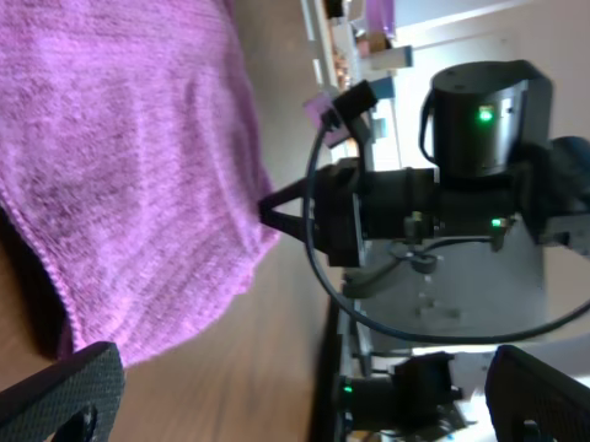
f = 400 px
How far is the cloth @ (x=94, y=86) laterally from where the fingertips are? left by 0.091 m
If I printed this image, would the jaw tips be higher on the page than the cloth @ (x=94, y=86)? no
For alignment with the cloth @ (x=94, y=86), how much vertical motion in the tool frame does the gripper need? up by 0.048 m
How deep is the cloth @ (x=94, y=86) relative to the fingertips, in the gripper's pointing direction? ~0.114 m
